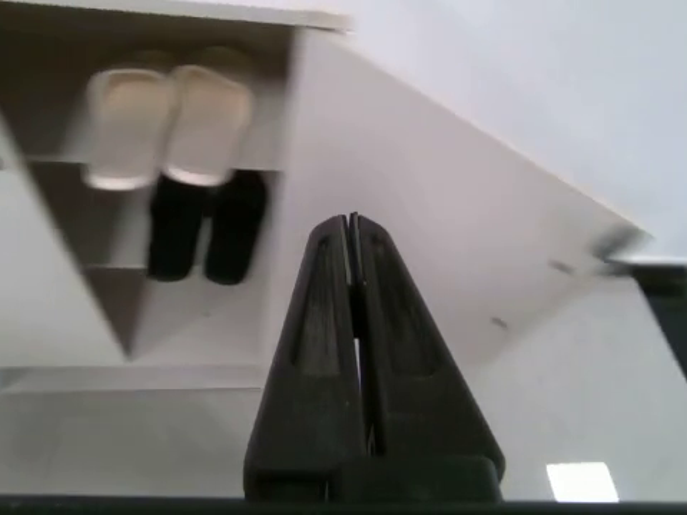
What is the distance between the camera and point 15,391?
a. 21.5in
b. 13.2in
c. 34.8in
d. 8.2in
c
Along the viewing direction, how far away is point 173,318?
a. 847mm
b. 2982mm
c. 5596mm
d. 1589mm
a
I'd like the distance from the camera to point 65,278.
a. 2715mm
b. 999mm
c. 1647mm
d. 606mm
d
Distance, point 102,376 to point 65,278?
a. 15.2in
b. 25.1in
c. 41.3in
a
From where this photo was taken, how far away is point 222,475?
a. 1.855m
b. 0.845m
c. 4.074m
b
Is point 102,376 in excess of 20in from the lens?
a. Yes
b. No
a
